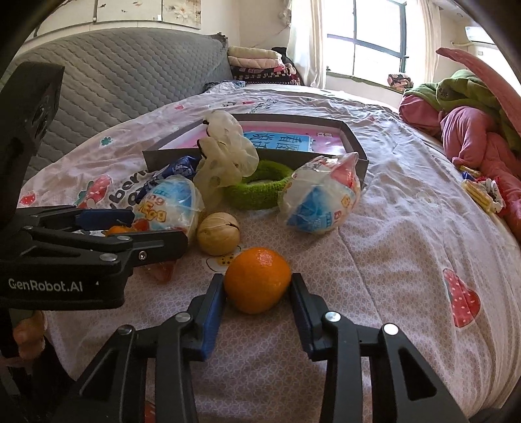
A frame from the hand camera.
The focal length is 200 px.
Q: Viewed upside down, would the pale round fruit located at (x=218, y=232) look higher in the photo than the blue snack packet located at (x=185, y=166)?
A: yes
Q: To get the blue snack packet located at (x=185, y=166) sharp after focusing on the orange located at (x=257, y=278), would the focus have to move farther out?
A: yes
